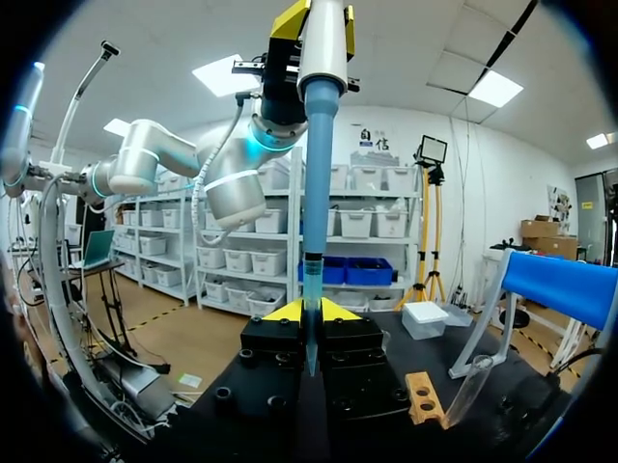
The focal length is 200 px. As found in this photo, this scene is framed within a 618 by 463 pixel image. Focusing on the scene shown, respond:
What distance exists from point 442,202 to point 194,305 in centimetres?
333.5

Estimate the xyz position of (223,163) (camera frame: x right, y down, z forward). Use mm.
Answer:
(-146, -100, 299)

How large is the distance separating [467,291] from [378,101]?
2752mm

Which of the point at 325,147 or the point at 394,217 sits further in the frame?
the point at 394,217

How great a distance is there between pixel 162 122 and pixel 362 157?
10.489 ft

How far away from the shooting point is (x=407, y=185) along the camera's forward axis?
5.604ft

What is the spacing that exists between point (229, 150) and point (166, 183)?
8.589ft

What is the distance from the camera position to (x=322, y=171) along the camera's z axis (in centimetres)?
7.9

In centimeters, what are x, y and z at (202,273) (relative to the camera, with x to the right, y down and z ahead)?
(-138.7, 60.7, 223.3)

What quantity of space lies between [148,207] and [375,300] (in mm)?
3612

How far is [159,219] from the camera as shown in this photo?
2.35 metres

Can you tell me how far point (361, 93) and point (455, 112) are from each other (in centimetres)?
136.4

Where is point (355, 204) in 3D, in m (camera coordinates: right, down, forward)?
(0.457, -0.226, 2.150)

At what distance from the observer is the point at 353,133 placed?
7.572ft

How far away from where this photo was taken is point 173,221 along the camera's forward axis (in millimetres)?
2081

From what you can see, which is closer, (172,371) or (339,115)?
(172,371)

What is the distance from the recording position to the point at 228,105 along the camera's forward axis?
2.26 m

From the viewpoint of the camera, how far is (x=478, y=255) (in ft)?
6.61

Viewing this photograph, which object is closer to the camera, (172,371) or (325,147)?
(325,147)

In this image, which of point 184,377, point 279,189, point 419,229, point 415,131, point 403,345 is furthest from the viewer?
point 415,131

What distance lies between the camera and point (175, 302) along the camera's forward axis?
6.775 feet

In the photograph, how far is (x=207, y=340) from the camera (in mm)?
1437

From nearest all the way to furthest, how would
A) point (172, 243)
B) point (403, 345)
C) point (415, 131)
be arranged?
point (403, 345) < point (415, 131) < point (172, 243)
